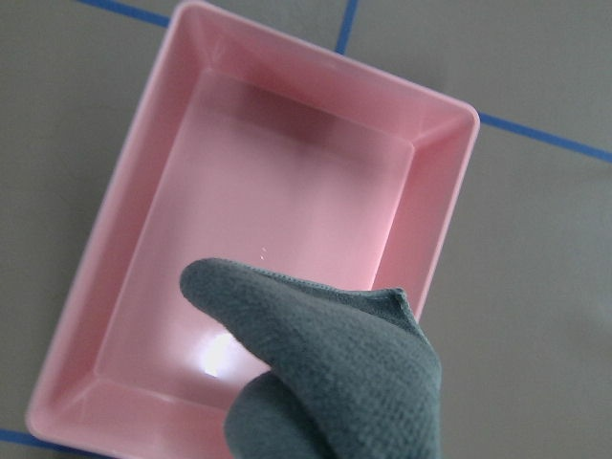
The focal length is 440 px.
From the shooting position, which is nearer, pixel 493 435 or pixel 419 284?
pixel 419 284

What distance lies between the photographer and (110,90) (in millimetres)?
406

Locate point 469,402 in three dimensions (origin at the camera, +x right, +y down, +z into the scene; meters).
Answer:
(0.165, 0.177, 0.449)

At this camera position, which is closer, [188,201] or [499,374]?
[188,201]

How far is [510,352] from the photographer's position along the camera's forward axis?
1.498 feet

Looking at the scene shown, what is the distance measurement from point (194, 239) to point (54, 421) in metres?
0.178

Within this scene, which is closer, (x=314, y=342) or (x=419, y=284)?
(x=314, y=342)

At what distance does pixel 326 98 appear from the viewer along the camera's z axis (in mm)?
407

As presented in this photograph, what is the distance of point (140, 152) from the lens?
0.331 metres

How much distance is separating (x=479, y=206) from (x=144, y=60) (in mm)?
357

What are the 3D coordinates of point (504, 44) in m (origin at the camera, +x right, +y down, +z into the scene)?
(0.206, -0.192, 0.462)

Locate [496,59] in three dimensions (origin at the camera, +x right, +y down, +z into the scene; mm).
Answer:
(198, -176, 460)

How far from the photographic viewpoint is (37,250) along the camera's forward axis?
0.395 metres

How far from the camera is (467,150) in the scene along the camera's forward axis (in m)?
0.348

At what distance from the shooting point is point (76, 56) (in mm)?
402

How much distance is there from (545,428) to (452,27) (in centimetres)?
42.8

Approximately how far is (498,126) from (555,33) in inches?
4.80

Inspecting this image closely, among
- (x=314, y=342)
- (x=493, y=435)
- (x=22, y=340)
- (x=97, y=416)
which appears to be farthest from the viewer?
(x=493, y=435)

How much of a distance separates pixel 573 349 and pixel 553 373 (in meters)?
0.034

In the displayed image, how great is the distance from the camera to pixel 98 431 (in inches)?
12.74

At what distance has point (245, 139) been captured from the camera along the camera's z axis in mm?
421

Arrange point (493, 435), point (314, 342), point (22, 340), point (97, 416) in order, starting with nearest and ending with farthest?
point (314, 342)
point (97, 416)
point (22, 340)
point (493, 435)

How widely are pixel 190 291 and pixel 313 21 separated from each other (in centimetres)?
36.6
